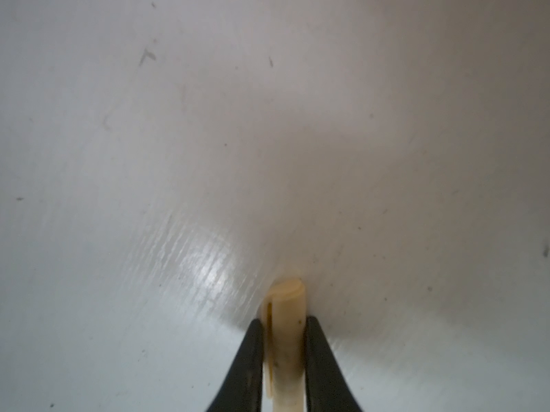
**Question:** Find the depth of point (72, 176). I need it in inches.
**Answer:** 3.3 in.

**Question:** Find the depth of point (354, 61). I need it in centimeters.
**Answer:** 7.2 cm.

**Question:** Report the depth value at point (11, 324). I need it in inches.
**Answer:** 4.0 in.

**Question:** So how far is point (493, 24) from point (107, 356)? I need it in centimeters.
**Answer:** 18.2 cm.

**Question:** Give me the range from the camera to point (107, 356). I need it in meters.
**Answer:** 0.102 m.

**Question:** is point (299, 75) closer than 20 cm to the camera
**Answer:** Yes.

